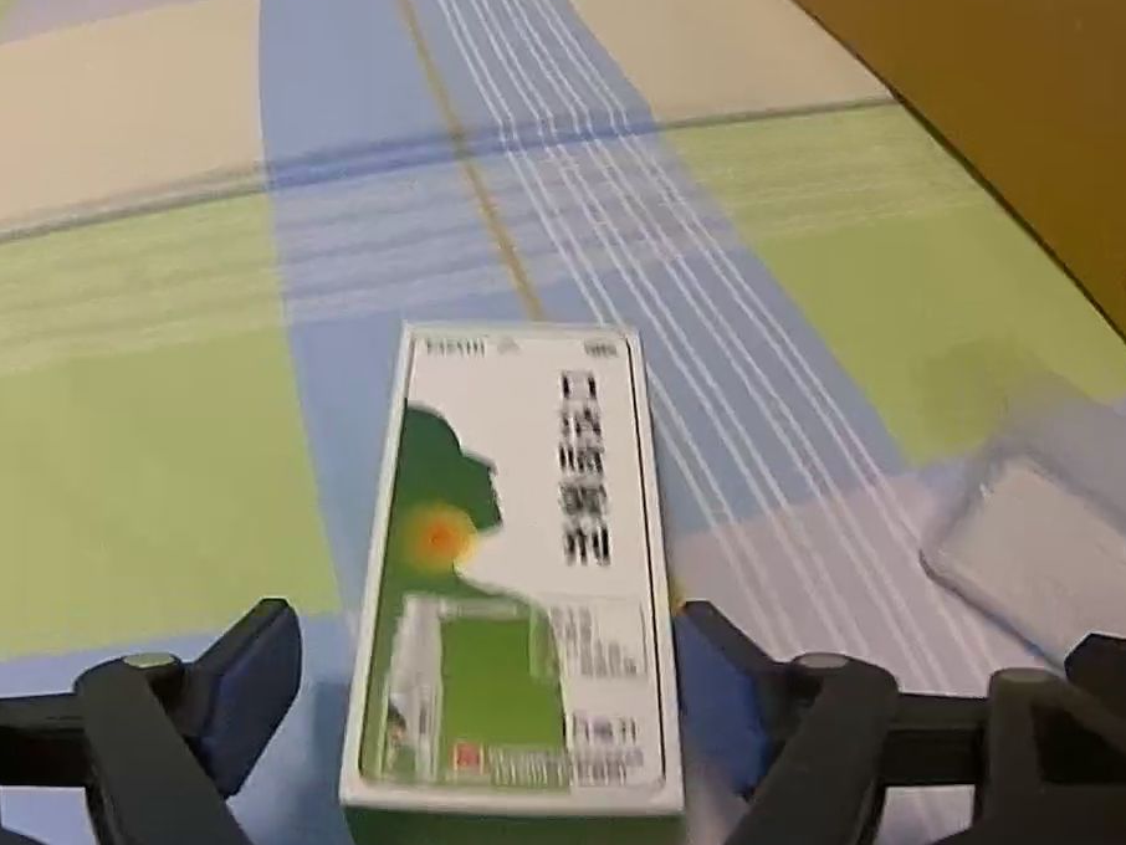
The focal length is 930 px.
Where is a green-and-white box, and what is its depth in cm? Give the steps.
Pixel: (523, 583)
Edge pixels: (364, 596), (669, 596)
Apparent span = 669 - 364 = 305 px
Actual span ≈ 5.2 cm
Depth = focal length × actual span / apparent span = 930 × 5.2 / 305 = 15.9 cm
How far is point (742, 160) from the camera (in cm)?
31.8
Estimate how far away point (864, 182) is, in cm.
31.2
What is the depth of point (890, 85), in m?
0.358
